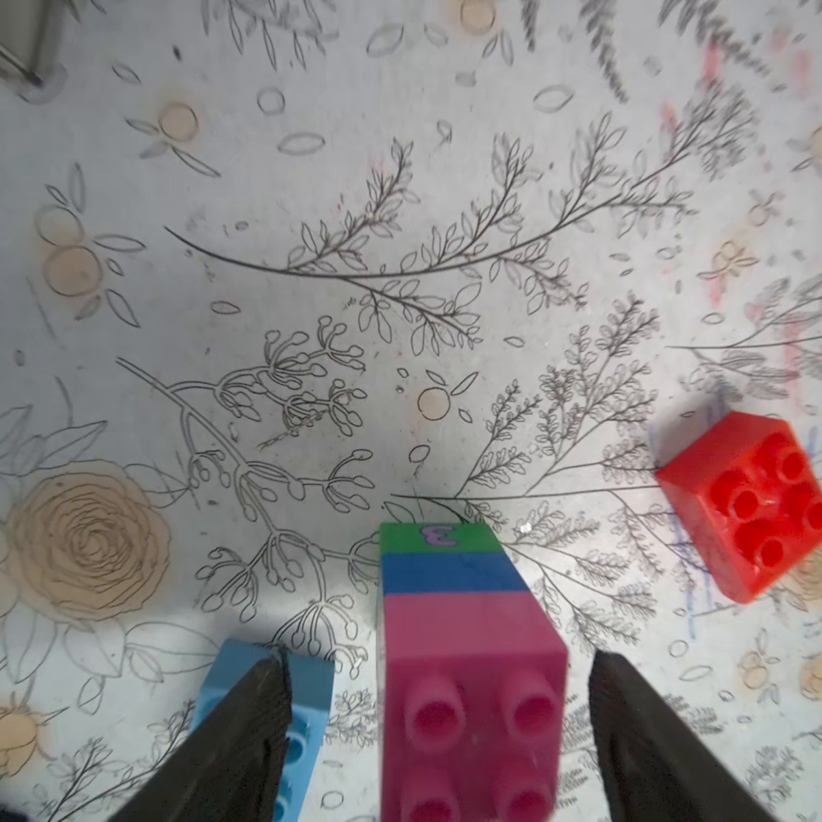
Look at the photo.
Please determine whether the red brick at (744, 501) is within 20 centimetres of the gripper's fingertips in straight-line distance.
Yes.
Does the light blue brick at (309, 686) sit right of your fingertips?
No.
Which vertical direction in the frame gets the red brick at (744, 501) over to the light blue brick at (309, 686)?
Down.
